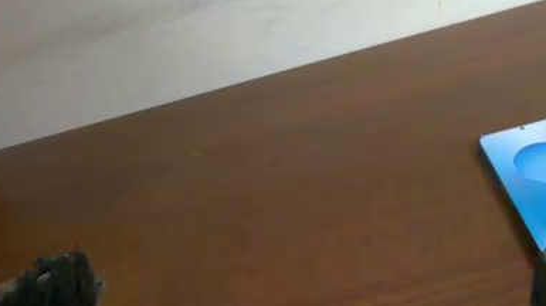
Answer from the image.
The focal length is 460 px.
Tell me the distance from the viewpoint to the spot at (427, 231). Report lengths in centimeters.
31.9 centimeters

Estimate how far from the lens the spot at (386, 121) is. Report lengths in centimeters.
44.8 centimeters

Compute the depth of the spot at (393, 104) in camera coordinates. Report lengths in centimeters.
47.0 centimeters

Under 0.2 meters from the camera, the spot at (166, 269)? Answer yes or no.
no

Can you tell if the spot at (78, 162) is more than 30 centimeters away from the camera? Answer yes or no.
yes

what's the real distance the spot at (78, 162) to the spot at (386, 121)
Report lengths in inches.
15.6 inches

